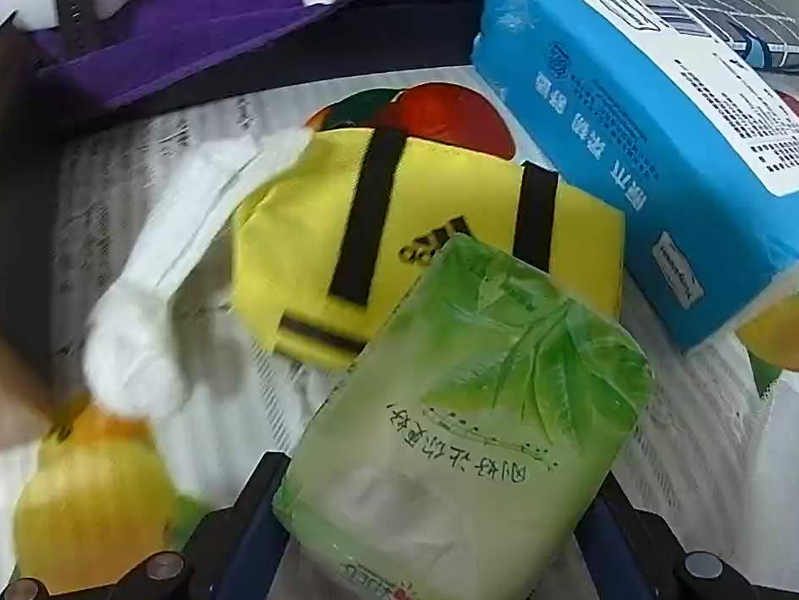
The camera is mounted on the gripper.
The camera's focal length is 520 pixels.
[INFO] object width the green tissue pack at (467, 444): 5 centimeters.
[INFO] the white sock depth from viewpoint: 12 centimeters.
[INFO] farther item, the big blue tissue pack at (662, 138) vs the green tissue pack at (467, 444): The big blue tissue pack.
